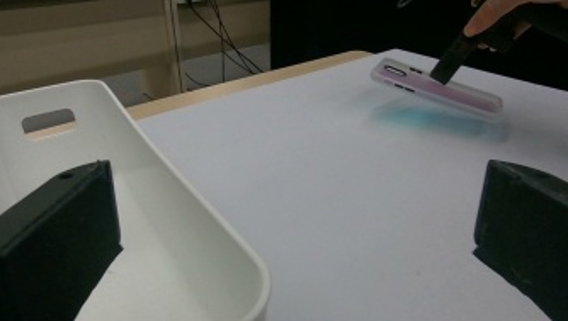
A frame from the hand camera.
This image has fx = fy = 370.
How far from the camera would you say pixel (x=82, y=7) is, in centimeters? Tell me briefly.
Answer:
Pixel (x=82, y=7) appears at a camera distance of 113.8cm.
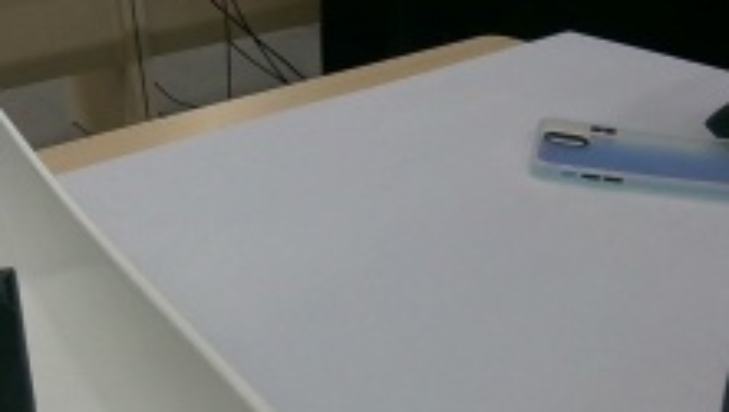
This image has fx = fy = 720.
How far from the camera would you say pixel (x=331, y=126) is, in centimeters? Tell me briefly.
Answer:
Pixel (x=331, y=126) appears at a camera distance of 57.1cm.
